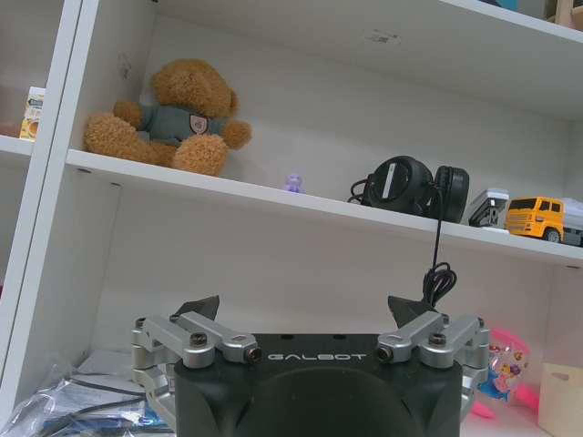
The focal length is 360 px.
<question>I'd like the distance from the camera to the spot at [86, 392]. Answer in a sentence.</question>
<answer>Along the camera's viewing axis, the spot at [86, 392] is 0.451 m out.</answer>
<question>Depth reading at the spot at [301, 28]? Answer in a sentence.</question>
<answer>The distance between the camera and the spot at [301, 28] comes out to 0.650 m.</answer>
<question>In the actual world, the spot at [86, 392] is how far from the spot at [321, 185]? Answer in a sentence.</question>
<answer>The actual distance between the spot at [86, 392] and the spot at [321, 185] is close to 0.524 m.</answer>
